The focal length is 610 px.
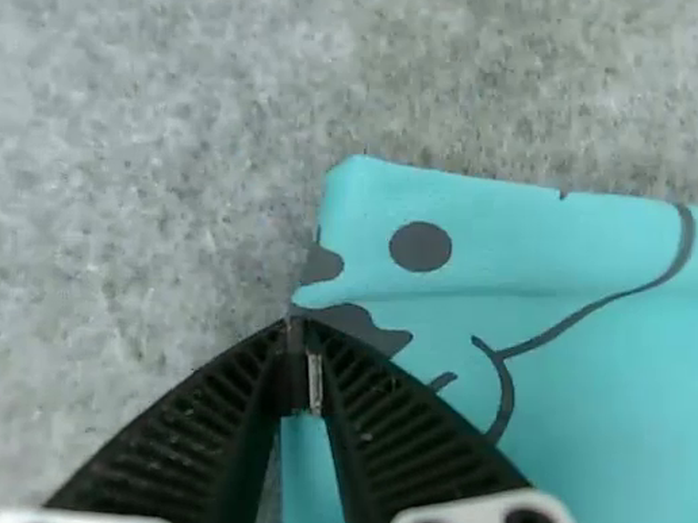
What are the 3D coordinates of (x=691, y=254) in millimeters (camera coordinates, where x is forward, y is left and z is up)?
(140, -76, 2)

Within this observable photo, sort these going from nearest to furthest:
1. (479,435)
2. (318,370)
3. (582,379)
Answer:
(479,435) < (318,370) < (582,379)

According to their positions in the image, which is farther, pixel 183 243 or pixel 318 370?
pixel 183 243

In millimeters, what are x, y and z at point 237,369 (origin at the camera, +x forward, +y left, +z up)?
(112, 20, -20)

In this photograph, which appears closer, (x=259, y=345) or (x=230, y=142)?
(x=259, y=345)

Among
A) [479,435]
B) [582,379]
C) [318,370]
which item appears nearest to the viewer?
[479,435]

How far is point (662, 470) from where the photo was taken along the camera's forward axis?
0.458ft

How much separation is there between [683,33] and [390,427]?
0.134 meters

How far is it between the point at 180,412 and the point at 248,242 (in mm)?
54

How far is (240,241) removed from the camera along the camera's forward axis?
0.145 meters

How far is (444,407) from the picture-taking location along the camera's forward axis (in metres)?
0.101

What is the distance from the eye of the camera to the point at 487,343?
141 mm

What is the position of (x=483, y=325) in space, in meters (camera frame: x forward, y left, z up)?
(0.141, -0.030, -0.014)

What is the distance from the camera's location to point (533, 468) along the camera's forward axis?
0.137 meters

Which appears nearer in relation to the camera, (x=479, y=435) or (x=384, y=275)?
(x=479, y=435)

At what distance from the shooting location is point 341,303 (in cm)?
13.8

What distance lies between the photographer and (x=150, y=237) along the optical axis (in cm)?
14.1

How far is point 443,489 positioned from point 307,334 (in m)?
0.049

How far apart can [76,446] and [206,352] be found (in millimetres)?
35

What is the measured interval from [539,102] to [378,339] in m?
0.073

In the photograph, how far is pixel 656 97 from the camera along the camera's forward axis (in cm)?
16.1

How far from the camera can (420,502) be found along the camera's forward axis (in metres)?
0.084

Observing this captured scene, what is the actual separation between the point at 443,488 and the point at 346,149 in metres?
0.087
